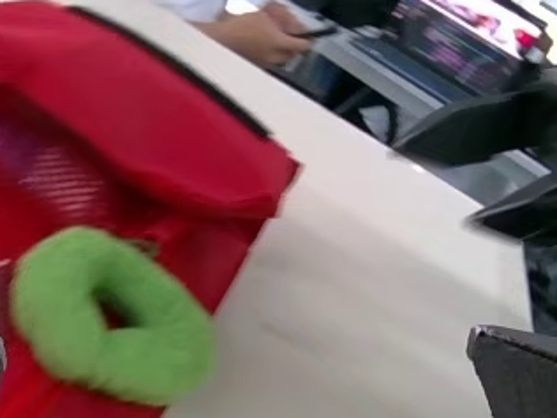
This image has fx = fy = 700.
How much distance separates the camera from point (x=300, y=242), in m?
0.427
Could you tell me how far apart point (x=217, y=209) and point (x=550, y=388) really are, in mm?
212
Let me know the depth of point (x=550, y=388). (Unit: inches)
3.4
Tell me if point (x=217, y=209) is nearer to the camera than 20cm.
no
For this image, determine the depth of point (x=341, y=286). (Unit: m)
0.404
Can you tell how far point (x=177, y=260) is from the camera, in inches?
12.0
